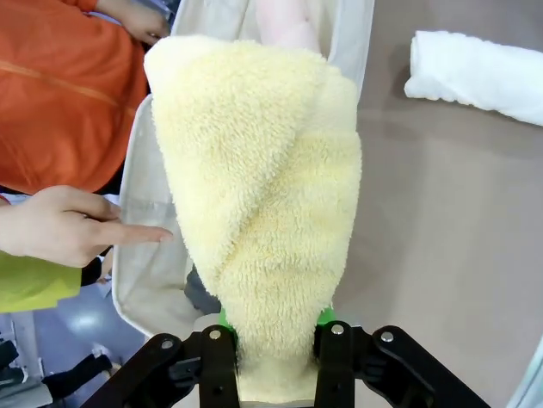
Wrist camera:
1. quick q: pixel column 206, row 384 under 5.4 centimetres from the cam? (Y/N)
N.
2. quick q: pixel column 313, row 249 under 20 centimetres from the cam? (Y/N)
Y.
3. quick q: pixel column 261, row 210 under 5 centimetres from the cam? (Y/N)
N.
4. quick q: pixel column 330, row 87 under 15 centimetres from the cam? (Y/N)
Y.
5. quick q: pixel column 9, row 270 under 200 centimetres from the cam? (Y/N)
Y.
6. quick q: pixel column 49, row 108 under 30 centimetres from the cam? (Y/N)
N.
